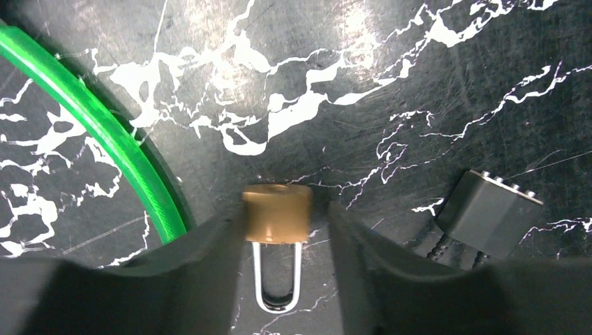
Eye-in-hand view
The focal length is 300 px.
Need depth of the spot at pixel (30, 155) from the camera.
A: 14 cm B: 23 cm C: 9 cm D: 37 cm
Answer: A
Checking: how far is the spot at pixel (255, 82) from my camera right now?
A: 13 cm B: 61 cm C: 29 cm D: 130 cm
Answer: A
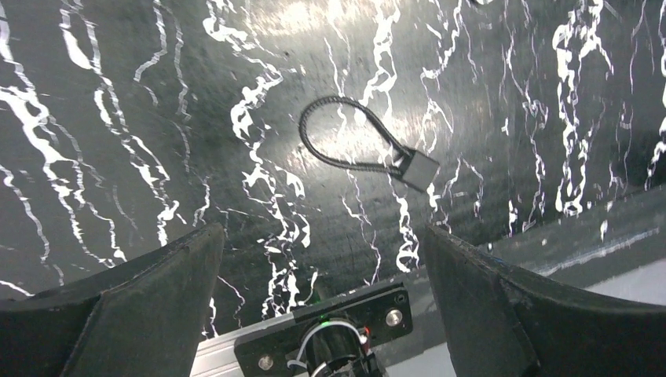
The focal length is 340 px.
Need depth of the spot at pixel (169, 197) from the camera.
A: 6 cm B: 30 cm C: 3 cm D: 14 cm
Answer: B
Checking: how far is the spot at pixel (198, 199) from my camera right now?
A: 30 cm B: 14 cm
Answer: A
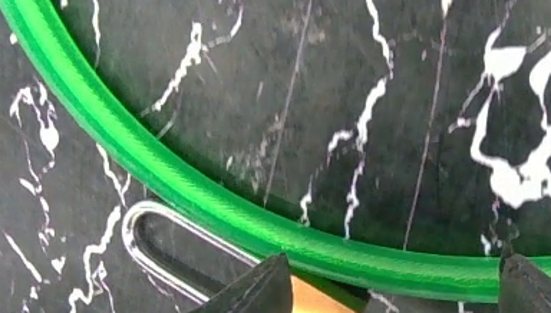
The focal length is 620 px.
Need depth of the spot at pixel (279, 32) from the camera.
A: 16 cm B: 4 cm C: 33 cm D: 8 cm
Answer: A
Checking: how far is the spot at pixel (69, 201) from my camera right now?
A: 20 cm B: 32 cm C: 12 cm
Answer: A
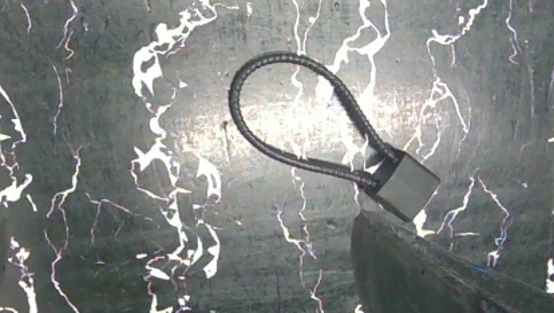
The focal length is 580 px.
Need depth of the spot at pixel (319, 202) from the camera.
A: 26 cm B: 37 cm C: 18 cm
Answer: B
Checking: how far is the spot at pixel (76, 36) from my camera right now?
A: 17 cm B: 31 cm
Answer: B
